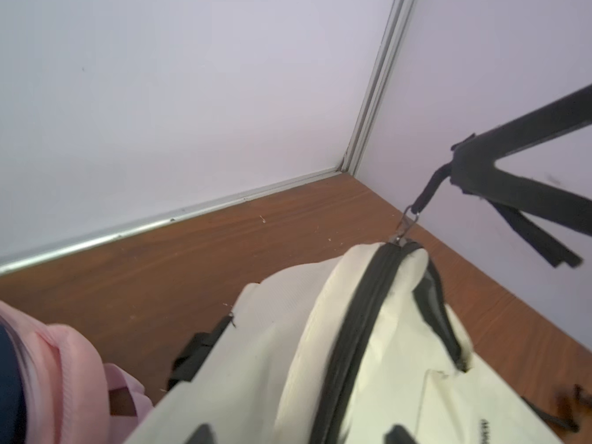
side-to-side offset of the pink bag at (74, 429) from fingertips
Left 15.9 centimeters.
What's the approach-axis offset to the pink bag at (74, 429) from the fingertips?
7.2 centimeters.
Going by the picture from the wrist, should the gripper shift up or shift down to point at the pink bag at (74, 429)?
Down.
